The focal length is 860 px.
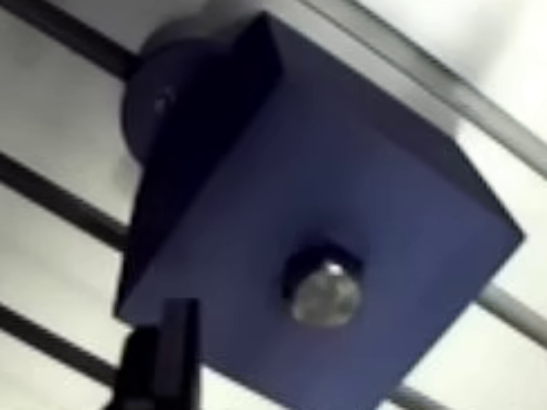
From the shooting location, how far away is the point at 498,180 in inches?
10.95

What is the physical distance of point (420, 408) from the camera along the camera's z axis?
322 millimetres

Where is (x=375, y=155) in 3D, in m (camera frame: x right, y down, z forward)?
(0.023, -0.011, 0.197)

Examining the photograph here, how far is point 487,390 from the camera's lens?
31.3 cm

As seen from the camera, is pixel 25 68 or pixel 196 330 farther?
pixel 25 68

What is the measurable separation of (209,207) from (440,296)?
0.206 ft

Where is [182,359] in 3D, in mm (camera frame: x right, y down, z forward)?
(-15, 26, 142)

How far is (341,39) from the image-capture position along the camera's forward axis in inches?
10.04

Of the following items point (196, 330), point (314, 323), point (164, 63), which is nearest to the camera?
point (196, 330)

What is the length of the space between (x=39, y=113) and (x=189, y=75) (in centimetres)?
5.0

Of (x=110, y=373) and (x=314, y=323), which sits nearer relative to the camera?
(x=314, y=323)

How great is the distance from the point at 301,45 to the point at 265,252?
0.06 metres

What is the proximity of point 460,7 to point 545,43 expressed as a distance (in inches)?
1.22

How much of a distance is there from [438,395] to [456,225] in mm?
127

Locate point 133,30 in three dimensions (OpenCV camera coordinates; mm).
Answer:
(-41, -52, 248)

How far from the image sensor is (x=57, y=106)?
257 millimetres

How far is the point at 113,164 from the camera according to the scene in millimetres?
267

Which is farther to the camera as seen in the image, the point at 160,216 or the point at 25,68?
the point at 25,68

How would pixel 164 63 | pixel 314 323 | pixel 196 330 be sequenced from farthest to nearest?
1. pixel 164 63
2. pixel 314 323
3. pixel 196 330

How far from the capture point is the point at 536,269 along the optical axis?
0.961 ft

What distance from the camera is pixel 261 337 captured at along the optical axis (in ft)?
0.70

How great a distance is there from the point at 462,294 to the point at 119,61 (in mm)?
124

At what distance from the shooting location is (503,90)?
0.869 feet
